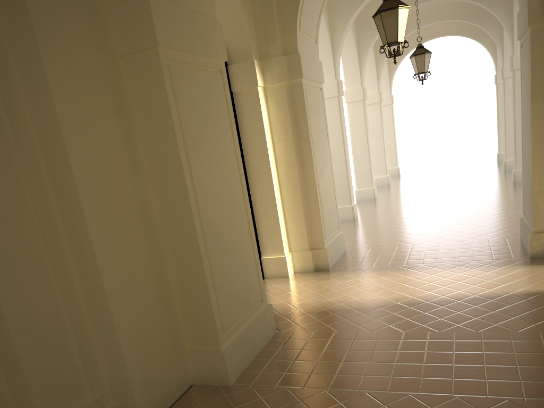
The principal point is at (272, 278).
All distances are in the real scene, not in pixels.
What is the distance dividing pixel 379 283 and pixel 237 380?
11.6 ft

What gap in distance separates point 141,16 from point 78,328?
294cm

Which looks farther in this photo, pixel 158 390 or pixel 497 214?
pixel 497 214

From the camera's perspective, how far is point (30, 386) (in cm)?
385

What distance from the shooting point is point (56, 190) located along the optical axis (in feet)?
13.4

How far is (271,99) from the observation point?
8540 millimetres

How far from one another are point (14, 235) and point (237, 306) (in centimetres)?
258

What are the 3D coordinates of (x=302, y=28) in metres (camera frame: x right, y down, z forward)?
(0.55, -4.48, 8.37)

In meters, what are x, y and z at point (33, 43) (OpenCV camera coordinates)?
(-1.89, -1.86, 3.68)

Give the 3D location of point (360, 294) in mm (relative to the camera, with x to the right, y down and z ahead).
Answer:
(1437, 264, 7515)

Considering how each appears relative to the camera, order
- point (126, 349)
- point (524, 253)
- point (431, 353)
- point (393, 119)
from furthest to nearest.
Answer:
point (393, 119), point (524, 253), point (431, 353), point (126, 349)

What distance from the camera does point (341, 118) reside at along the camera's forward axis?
43.7ft

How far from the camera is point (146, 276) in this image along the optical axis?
15.7 feet

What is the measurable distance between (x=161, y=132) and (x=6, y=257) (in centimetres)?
189

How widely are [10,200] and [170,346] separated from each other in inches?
85.4

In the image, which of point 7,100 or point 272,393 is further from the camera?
point 272,393

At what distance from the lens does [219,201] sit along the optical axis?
532 centimetres

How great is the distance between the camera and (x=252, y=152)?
8.67 meters

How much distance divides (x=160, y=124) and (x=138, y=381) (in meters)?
2.55

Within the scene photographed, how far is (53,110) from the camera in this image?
381cm

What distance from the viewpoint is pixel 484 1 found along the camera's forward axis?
14.4 metres

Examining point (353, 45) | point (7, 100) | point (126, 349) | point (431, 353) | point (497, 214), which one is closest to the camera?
point (7, 100)
